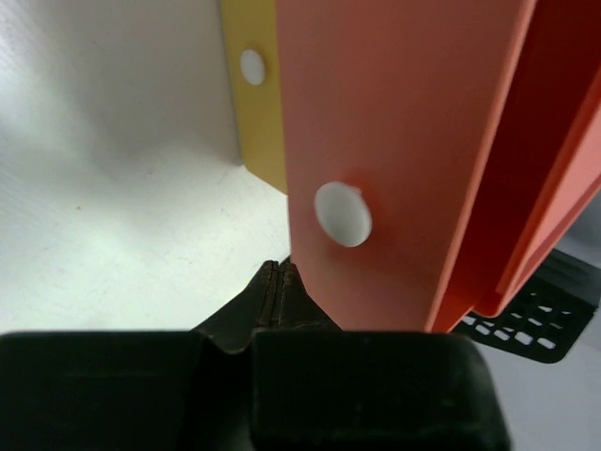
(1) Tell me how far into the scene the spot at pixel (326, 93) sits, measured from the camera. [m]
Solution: Approx. 0.107 metres
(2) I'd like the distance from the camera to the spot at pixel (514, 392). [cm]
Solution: Approx. 80.0 centimetres
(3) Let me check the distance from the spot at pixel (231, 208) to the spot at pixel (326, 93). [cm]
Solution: Approx. 23.9 centimetres
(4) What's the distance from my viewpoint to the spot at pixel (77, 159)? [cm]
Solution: Approx. 22.6 centimetres
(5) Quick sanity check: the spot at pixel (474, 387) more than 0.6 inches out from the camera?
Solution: Yes
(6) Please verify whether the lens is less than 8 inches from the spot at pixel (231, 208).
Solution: No
